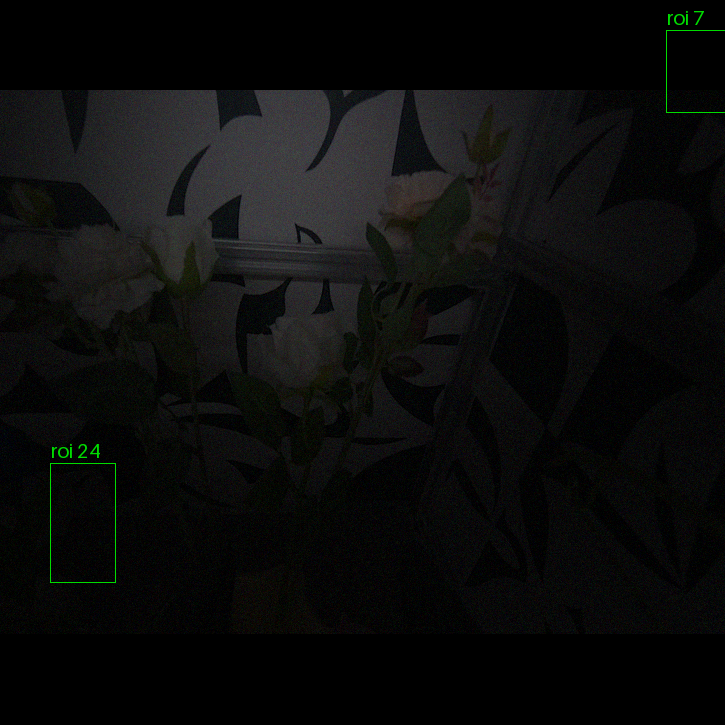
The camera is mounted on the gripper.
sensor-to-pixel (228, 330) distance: 462 mm.
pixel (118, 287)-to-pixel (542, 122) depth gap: 148 mm.
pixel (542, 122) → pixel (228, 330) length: 419 mm.
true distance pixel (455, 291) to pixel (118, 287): 399 mm.
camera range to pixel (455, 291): 501 mm.
